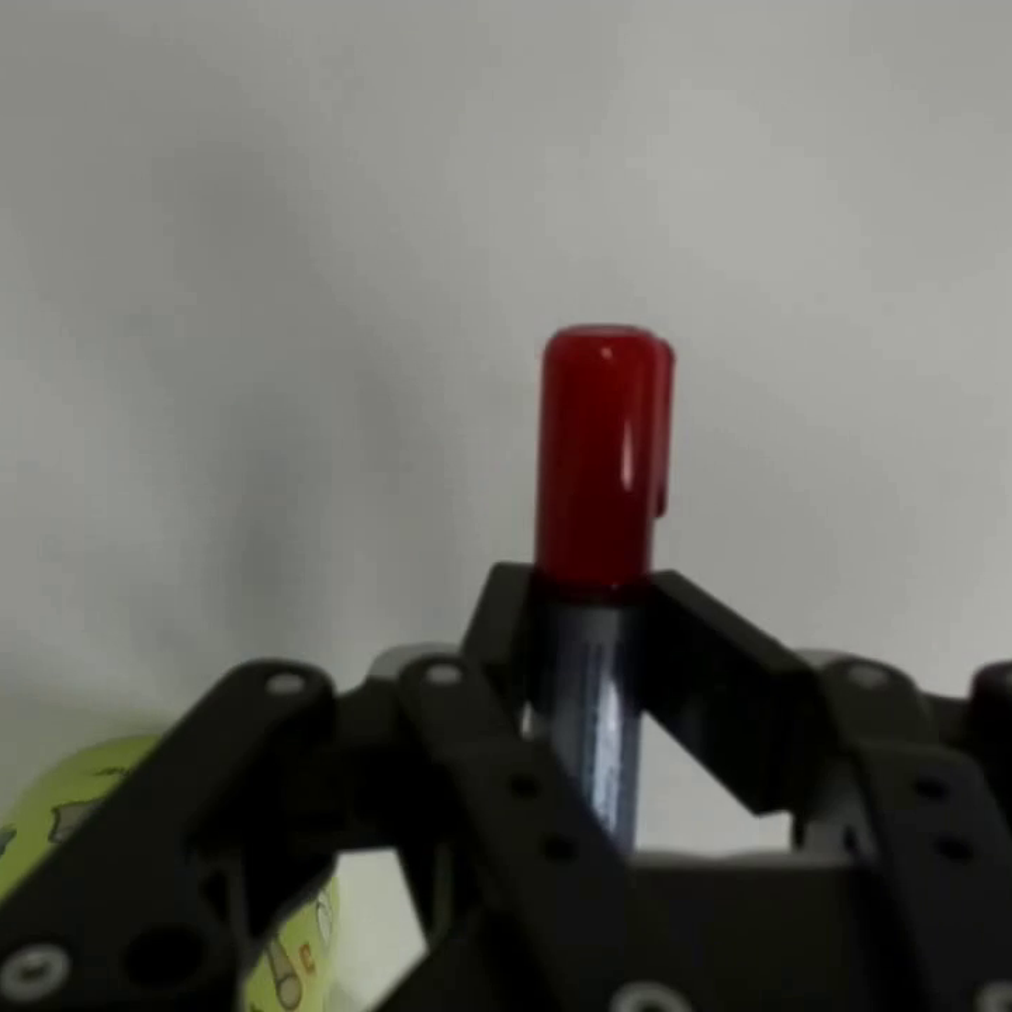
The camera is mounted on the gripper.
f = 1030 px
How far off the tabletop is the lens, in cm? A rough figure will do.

approximately 21 centimeters

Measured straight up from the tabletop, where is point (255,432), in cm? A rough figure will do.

approximately 0 centimeters

